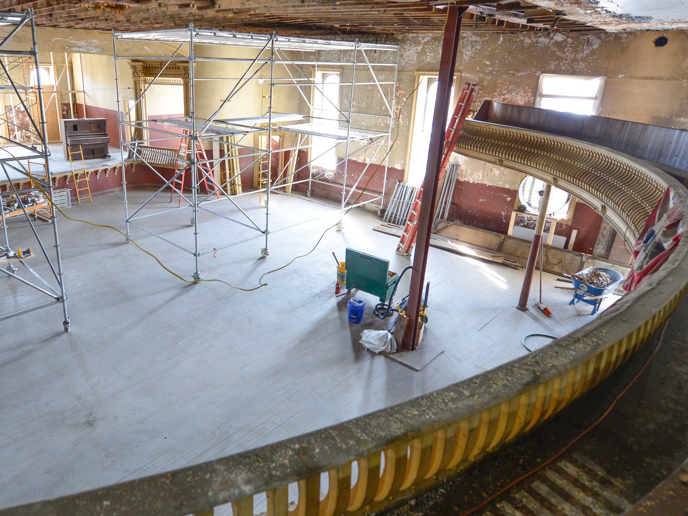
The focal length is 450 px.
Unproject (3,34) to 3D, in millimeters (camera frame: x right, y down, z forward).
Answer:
(-7126, -4675, 7982)

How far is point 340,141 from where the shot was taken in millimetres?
11639

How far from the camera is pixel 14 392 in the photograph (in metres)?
5.05

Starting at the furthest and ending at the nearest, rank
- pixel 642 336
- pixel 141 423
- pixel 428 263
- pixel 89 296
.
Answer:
pixel 428 263
pixel 89 296
pixel 141 423
pixel 642 336

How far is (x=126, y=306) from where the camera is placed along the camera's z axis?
23.6ft

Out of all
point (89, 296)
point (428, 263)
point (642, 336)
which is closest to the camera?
point (642, 336)

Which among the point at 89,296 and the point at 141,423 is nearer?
the point at 141,423

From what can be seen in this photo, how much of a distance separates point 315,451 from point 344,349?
17.6 ft

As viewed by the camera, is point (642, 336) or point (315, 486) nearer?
point (315, 486)

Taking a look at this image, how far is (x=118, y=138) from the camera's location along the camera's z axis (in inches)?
558

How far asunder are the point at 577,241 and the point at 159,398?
8749 mm

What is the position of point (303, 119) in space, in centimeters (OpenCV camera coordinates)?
(-125, -398, 1260)

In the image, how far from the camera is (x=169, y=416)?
16.8 ft

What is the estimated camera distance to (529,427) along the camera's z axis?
2453 mm

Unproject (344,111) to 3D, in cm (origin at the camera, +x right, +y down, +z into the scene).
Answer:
(-10, -419, 1270)

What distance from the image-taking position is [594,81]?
30.5 ft

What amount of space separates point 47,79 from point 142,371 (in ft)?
48.0

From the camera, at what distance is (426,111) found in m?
11.7

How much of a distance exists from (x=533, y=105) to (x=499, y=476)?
916cm

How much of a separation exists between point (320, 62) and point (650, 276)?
8.61 meters

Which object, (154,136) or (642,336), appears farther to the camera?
(154,136)

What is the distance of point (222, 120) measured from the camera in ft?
33.2

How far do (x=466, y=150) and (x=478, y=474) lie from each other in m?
8.05
